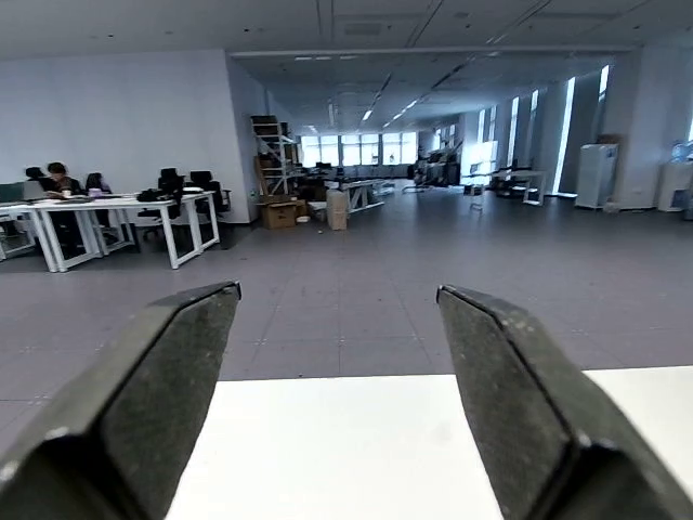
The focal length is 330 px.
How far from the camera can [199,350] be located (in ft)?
0.257

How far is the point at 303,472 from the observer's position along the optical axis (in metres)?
0.356

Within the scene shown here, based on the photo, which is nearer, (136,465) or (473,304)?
(136,465)

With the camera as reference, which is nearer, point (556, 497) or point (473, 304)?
point (556, 497)

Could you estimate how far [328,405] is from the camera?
1.481 feet

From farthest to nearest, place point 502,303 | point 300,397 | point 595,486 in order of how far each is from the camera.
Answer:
point 300,397, point 502,303, point 595,486

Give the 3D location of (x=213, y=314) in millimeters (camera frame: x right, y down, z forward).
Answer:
(-35, 9, 86)

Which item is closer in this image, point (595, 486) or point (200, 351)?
point (595, 486)

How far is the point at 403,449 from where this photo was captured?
1.251ft

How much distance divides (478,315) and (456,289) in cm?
1.5

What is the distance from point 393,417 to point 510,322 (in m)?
0.402

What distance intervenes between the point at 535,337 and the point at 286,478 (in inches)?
14.45

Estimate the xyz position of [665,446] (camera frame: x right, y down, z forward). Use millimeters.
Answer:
(363, 193, 369)

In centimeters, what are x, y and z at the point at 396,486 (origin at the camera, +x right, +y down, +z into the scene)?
(5.0, 21.4, 33.7)

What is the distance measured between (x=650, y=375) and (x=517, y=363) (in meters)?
0.620

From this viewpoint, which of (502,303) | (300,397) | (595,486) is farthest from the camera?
(300,397)

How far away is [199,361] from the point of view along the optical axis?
3.08 inches

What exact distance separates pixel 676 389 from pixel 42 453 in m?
0.668

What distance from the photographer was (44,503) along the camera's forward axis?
4.3 centimetres

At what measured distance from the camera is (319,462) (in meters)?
0.369

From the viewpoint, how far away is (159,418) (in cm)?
6.3

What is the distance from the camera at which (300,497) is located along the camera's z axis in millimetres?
330

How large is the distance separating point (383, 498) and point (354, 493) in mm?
30
